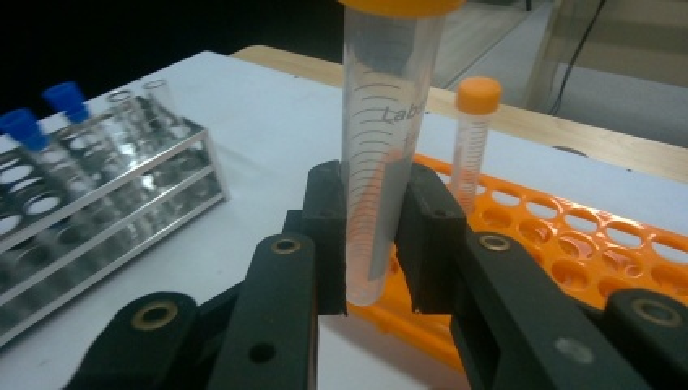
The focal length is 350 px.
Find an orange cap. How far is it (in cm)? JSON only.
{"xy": [479, 93], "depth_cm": 17.1}
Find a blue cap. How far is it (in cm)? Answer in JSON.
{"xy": [64, 95], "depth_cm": 20.0}
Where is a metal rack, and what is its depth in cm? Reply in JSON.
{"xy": [70, 239], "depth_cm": 23.1}
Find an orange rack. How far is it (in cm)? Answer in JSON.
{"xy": [602, 254], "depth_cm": 19.7}
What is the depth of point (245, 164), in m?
0.351
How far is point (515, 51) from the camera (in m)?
2.201
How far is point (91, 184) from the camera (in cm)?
22.4
